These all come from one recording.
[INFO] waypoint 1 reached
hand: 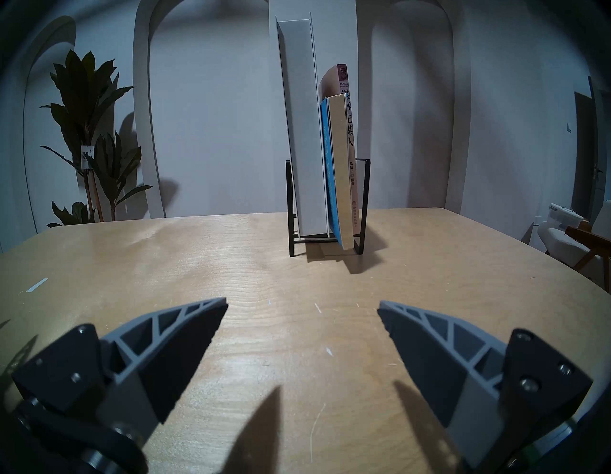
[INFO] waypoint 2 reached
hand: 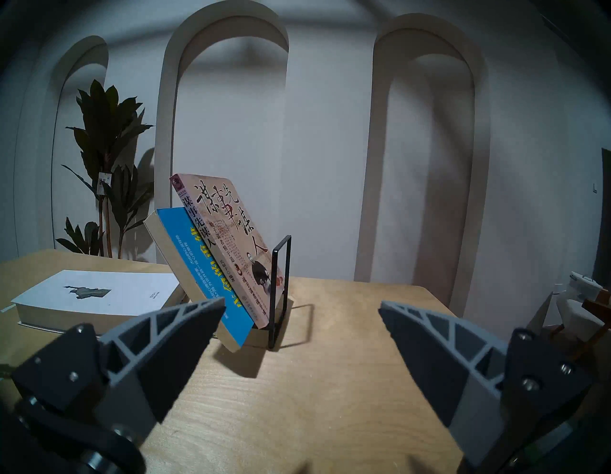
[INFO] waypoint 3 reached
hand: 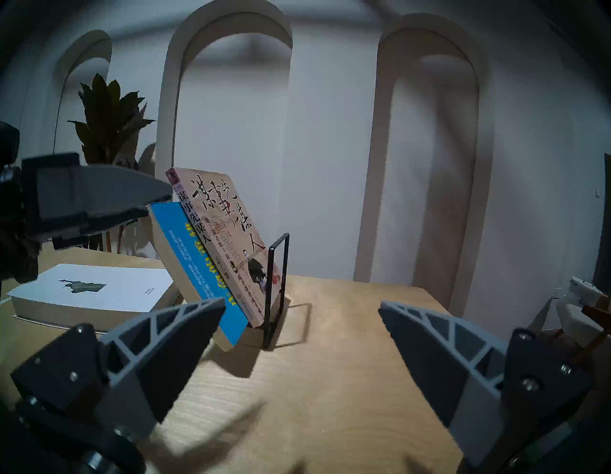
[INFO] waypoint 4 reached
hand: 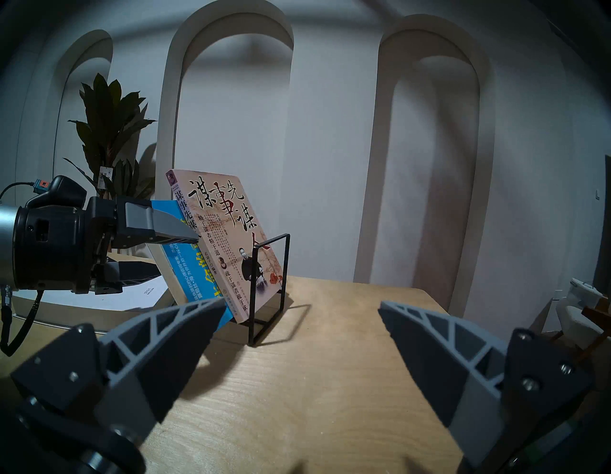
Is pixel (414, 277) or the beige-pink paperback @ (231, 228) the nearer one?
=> beige-pink paperback @ (231, 228)
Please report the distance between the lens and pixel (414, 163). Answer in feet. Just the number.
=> 4.8
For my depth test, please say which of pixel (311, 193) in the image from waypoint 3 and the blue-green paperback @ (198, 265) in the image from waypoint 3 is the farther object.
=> pixel (311, 193) in the image from waypoint 3
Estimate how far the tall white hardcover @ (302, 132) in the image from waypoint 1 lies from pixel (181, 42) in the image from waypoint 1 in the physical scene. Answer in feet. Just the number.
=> 5.4
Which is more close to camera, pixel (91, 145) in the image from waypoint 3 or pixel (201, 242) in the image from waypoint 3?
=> pixel (201, 242) in the image from waypoint 3
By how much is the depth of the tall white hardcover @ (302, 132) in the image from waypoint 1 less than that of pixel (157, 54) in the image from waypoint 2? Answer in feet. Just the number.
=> 3.1
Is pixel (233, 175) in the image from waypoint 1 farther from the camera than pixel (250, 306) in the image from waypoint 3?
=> Yes
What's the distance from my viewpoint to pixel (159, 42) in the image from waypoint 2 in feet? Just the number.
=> 4.0
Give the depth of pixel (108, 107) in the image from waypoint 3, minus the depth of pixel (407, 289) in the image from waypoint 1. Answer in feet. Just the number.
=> 2.5
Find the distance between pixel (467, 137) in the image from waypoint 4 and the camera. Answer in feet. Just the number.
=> 4.7
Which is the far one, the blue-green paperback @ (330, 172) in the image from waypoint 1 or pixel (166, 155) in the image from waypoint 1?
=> pixel (166, 155) in the image from waypoint 1
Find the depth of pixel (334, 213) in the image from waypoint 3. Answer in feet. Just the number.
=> 4.5
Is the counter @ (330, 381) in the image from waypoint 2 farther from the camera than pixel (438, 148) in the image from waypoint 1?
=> No
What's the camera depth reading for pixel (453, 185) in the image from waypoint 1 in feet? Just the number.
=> 5.2
